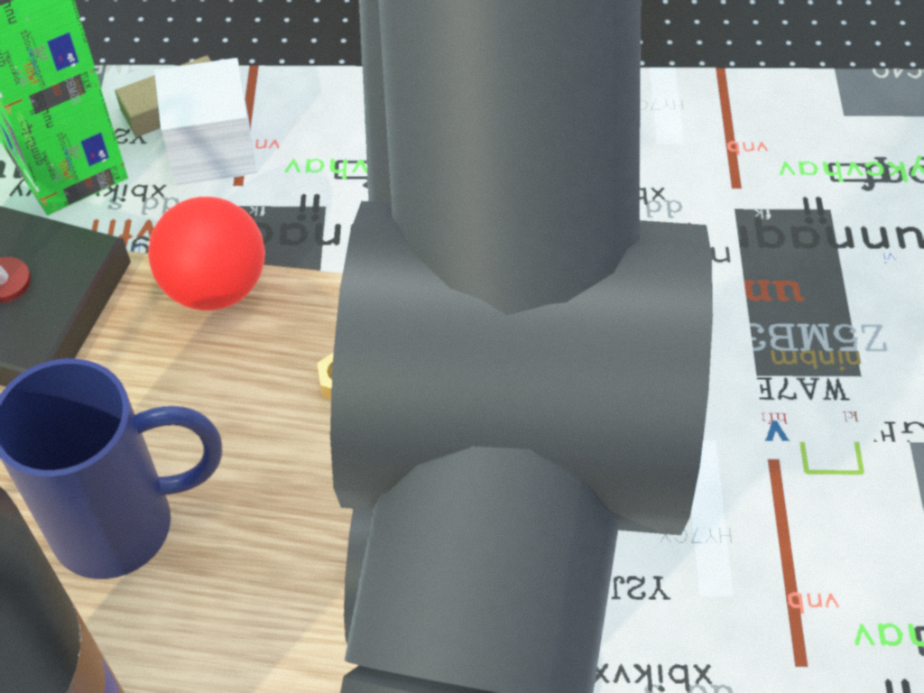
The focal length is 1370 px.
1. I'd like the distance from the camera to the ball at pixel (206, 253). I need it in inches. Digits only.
30.2
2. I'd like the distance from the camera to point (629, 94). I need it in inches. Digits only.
10.7
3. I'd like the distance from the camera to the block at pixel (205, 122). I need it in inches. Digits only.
32.9
